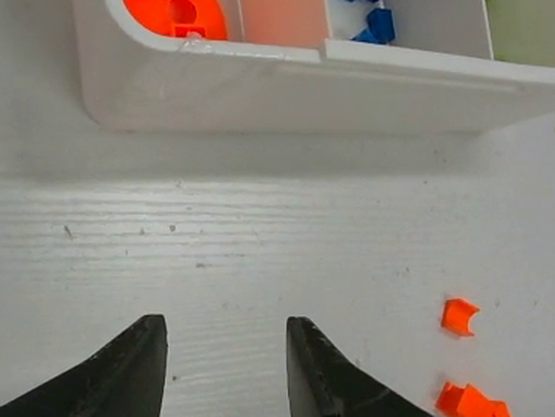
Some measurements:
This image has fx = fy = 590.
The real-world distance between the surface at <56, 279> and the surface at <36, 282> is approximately 0.7 cm.
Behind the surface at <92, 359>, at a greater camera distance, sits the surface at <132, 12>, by 14.2 cm.
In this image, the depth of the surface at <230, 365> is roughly 25.0 cm.
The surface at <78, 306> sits 22.4 cm from the camera.
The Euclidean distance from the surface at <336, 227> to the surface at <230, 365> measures 8.8 cm.
